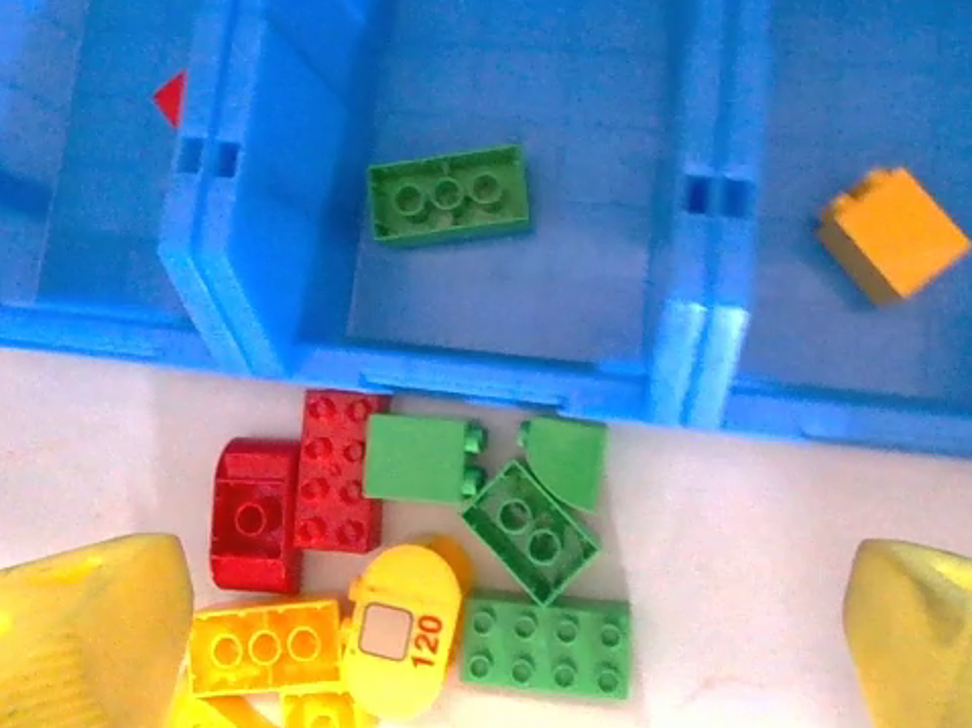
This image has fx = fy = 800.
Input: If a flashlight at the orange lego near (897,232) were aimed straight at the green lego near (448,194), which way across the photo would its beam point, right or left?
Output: Left.
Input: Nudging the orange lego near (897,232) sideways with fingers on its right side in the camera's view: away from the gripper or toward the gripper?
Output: Toward the gripper.
